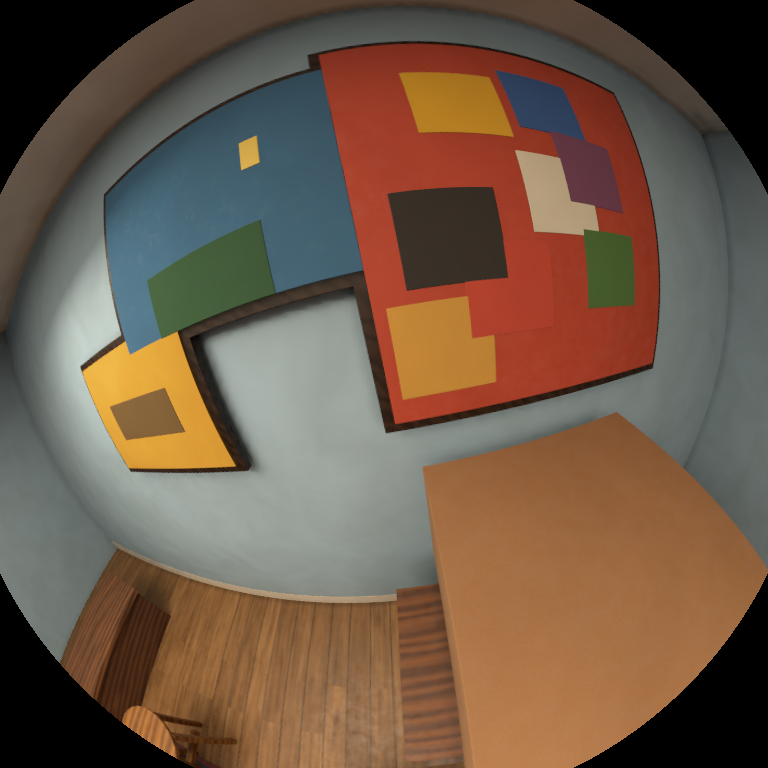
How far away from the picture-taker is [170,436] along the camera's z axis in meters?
0.664

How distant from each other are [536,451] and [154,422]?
3.975 ft

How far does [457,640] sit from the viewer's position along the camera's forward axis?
0.804 ft

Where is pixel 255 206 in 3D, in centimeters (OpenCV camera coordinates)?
(-28.6, -39.5, 42.9)

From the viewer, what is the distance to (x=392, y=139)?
379 mm

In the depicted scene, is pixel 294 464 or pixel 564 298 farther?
pixel 294 464

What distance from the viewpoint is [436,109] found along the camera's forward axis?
0.338m

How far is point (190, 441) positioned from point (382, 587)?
1.266 m

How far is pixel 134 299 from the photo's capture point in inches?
18.92

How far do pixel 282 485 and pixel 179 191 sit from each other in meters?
0.972

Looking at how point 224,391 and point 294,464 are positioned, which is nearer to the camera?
point 224,391

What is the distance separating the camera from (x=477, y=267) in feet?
1.632

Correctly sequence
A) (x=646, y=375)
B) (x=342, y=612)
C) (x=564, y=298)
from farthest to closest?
1. (x=342, y=612)
2. (x=646, y=375)
3. (x=564, y=298)

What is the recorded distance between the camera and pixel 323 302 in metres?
0.583

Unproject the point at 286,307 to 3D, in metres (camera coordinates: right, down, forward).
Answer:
(-0.239, -0.187, 0.583)

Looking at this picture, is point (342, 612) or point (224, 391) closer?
point (224, 391)

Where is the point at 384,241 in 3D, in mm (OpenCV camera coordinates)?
(1, -294, 478)

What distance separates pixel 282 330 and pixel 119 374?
0.689 m

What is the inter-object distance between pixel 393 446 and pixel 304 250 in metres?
0.573

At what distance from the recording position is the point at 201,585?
4.341 ft

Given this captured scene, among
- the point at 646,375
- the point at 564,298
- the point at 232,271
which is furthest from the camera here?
the point at 646,375

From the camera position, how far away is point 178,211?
0.404 meters

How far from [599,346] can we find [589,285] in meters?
0.188
